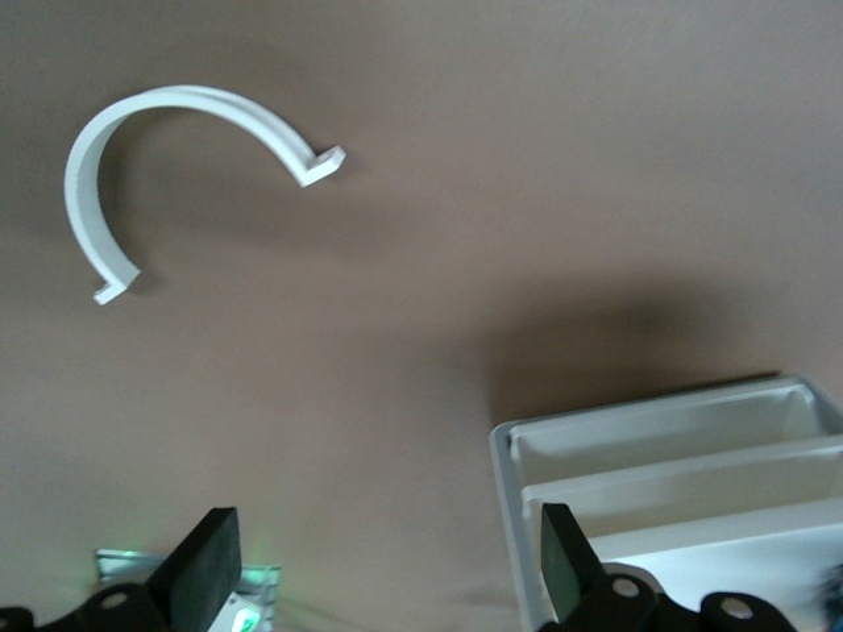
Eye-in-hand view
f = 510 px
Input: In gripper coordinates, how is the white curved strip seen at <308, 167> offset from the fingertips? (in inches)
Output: Go 2.4 inches left, 5.6 inches up and 6.2 inches forward.
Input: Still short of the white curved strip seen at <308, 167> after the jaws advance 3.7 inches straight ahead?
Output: yes
